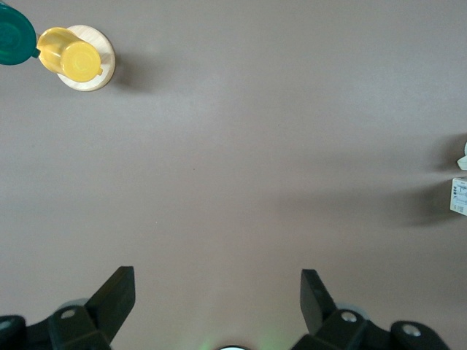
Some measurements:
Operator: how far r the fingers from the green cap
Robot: 449 millimetres
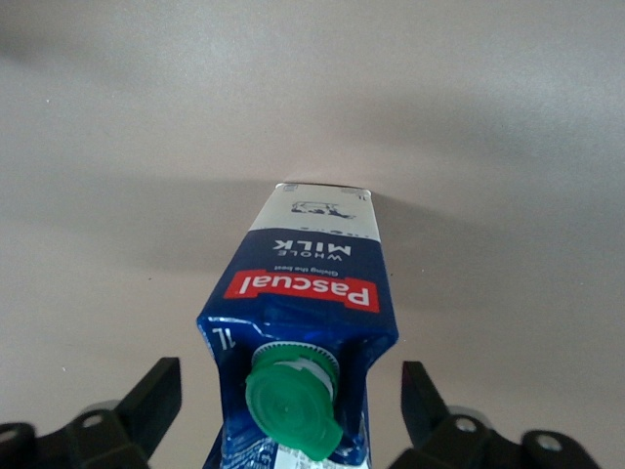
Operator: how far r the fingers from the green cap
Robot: 53 millimetres
